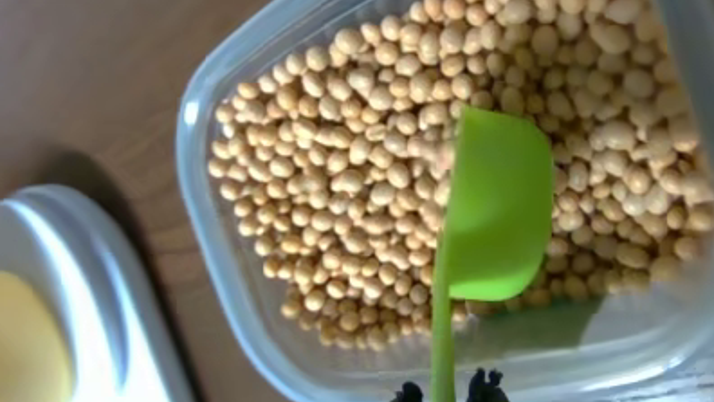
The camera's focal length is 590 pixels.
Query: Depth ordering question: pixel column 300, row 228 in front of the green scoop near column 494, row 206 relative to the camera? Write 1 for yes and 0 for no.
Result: 0
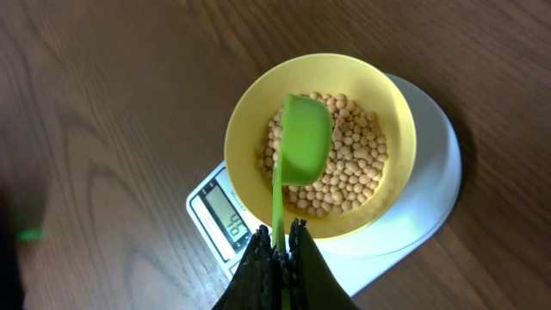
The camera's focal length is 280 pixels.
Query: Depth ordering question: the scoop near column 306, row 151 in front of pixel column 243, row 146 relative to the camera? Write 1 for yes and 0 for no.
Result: 1
